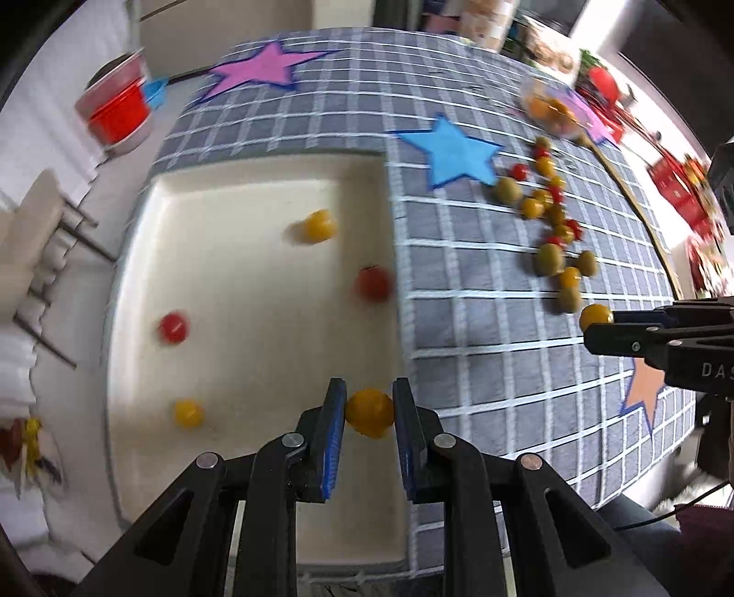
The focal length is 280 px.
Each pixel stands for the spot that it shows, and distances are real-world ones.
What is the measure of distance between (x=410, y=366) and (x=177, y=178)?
247 millimetres

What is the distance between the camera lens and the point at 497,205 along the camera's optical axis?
0.23m

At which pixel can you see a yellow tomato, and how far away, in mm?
(369, 412), 106 mm

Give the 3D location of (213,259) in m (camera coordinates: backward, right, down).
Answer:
(-0.187, -0.118, -0.040)

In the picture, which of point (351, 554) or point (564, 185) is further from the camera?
point (564, 185)

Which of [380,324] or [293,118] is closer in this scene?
[380,324]

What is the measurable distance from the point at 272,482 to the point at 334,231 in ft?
0.58

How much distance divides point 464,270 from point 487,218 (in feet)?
0.20

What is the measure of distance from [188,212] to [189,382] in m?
0.14

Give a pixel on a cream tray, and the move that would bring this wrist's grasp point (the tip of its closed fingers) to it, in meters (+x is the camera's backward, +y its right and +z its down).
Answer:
(239, 193), offset (-0.075, -0.110, -0.135)

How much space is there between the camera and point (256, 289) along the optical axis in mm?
184

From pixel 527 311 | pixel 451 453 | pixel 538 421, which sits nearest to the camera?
pixel 451 453

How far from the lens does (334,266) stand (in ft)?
0.64

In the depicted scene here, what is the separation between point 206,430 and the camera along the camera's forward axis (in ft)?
0.50

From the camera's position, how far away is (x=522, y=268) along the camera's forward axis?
212 millimetres

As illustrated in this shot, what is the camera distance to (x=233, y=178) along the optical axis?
0.20 meters

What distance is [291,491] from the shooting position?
61mm

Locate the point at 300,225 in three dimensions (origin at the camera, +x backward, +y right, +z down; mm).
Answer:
(-201, -51, -65)

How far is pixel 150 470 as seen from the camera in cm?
13.7

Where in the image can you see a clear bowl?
(551, 108)
